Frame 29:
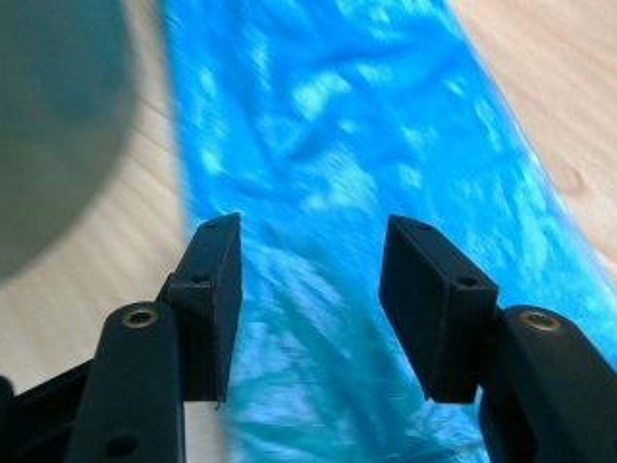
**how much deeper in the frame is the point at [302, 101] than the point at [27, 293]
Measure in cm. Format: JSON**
{"answer_cm": 3.0}

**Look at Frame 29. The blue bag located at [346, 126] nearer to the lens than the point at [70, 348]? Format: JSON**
{"answer": false}

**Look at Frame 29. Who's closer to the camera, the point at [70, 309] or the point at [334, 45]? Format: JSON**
{"answer": "point at [70, 309]"}

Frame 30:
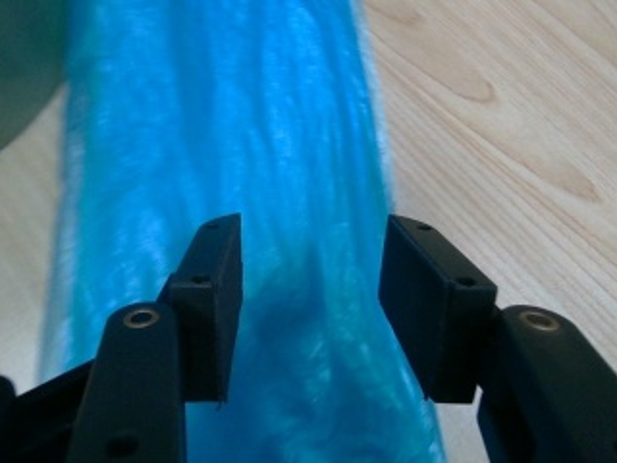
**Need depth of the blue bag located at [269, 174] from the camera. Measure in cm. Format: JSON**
{"answer_cm": 14.0}

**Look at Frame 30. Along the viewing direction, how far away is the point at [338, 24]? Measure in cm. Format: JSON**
{"answer_cm": 16.1}

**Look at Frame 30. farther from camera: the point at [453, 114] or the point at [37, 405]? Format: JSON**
{"answer": "point at [453, 114]"}

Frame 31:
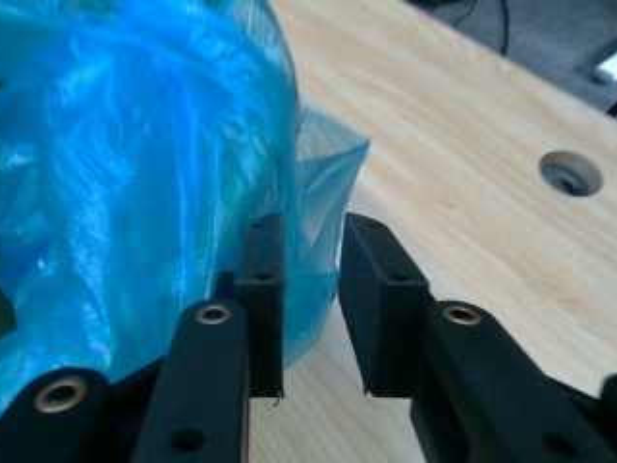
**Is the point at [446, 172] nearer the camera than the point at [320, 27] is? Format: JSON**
{"answer": true}

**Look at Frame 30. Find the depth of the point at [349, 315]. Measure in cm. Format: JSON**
{"answer_cm": 13.2}

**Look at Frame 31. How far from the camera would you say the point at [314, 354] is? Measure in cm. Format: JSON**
{"answer_cm": 28.4}

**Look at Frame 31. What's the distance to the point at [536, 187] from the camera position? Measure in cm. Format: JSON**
{"answer_cm": 36.3}

